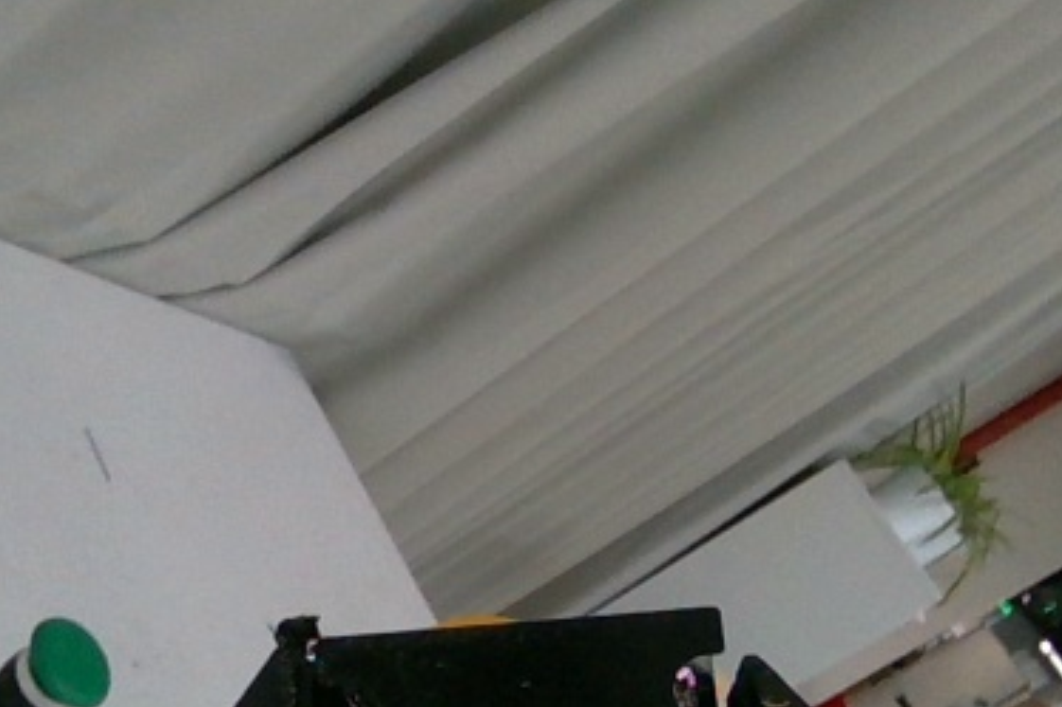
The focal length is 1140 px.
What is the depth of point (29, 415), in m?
0.636
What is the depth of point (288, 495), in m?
0.892
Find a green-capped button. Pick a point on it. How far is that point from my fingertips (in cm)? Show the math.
Where the fingertips would meet: at (503, 649), depth ≈ 10.2 cm
Green-capped button: at (72, 671), depth ≈ 42.4 cm
Ahead = object depth − fingertip depth = 42.4 − 10.2 = 32.2 cm
Right of the fingertips ≈ -13.3 cm
Down from the fingertips ≈ 7.6 cm
Straight-line distance = √(ahead² + right² + down²) = √(32.2² + (-13.3)² + 7.6²) = 35.7 cm
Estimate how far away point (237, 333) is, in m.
1.004
